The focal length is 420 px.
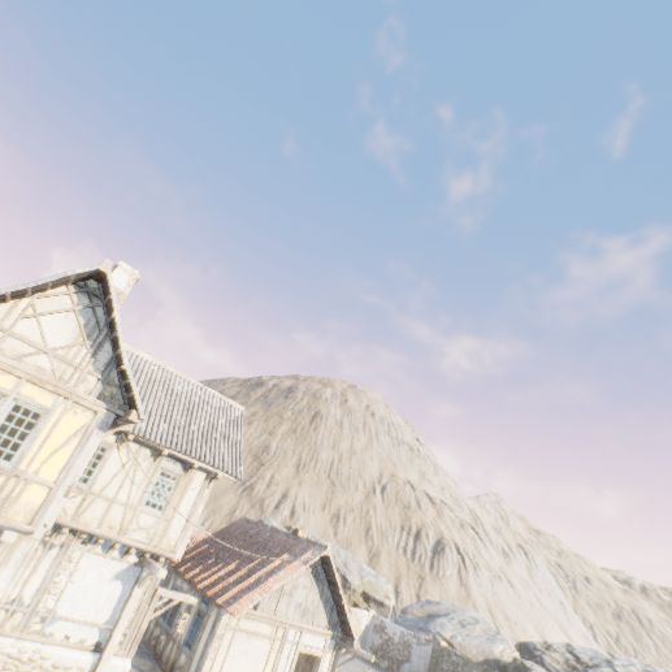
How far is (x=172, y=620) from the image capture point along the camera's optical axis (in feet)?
53.6

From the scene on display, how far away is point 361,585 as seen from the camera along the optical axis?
119 ft

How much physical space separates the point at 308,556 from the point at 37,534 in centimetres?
1012

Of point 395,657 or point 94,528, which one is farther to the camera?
point 395,657

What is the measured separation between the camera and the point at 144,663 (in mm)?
15032

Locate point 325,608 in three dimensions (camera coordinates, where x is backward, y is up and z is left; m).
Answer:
(-16.66, -11.29, 0.46)

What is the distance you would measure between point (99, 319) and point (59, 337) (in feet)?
3.26

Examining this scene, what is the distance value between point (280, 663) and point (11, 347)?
14.6 metres

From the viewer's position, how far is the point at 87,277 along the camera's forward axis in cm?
1012

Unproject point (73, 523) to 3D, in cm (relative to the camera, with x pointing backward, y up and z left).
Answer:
(-1165, -551, 769)

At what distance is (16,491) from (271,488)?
5853cm

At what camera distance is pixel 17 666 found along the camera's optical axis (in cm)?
1058

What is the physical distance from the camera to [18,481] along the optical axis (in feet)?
28.6

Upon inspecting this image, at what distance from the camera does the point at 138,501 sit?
12875mm

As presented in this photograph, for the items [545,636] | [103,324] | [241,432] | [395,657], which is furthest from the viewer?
[545,636]

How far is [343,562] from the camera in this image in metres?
38.1

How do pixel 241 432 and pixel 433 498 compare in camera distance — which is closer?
pixel 241 432

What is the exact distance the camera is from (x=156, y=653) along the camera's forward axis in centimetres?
1588

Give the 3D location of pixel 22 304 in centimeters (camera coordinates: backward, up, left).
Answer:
(-943, 69, 730)

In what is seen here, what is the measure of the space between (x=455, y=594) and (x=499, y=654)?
86.9ft

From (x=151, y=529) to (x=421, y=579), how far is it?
52366mm

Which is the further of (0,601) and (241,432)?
(241,432)

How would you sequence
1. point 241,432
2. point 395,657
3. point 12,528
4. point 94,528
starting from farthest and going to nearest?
point 395,657 > point 241,432 > point 94,528 > point 12,528
